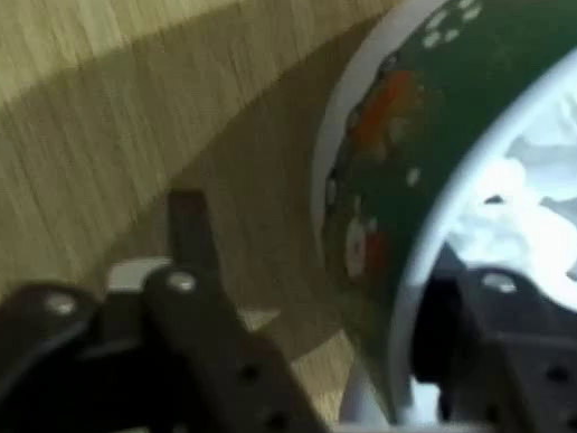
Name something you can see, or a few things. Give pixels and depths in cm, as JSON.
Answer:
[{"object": "cup", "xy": [452, 73], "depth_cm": 14.2}]

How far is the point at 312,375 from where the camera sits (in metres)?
0.246

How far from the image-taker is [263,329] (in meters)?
0.235

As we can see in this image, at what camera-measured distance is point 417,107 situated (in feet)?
0.479

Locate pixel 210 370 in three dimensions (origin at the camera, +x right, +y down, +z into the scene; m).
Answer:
(-0.009, 0.018, 0.098)

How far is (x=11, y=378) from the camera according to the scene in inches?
3.90

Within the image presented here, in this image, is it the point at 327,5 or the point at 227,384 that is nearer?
the point at 227,384

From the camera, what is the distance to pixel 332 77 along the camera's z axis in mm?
206

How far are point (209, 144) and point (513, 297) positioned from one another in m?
0.095

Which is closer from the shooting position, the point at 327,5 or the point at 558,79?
the point at 558,79

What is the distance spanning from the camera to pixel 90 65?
189 millimetres

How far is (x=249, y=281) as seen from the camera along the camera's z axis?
0.744 feet

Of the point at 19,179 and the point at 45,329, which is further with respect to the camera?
the point at 19,179

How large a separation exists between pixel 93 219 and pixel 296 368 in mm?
76

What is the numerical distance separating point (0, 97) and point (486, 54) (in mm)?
111

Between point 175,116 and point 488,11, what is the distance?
3.26 inches

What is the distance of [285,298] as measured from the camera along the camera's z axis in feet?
0.761

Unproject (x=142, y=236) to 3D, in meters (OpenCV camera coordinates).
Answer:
(-0.038, 0.005, 0.213)
